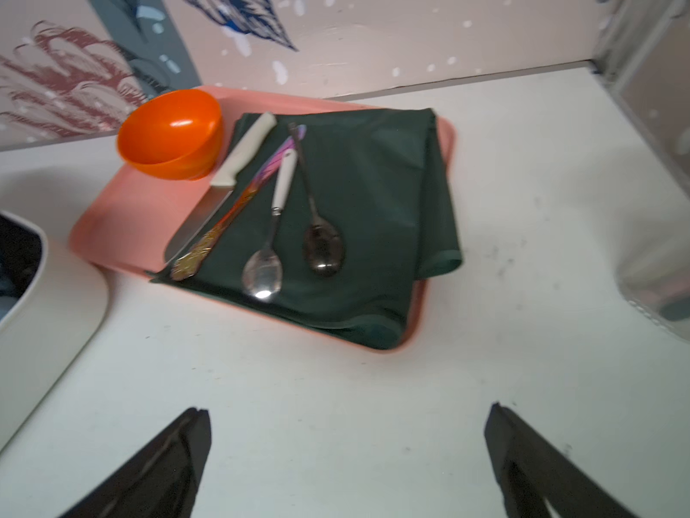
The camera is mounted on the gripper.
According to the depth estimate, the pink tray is 32.2 centimeters from the camera.
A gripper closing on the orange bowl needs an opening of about 11.8 centimeters.
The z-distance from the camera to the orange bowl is 33.7 centimeters.
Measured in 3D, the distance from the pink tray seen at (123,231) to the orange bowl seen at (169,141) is 10.8 centimeters.
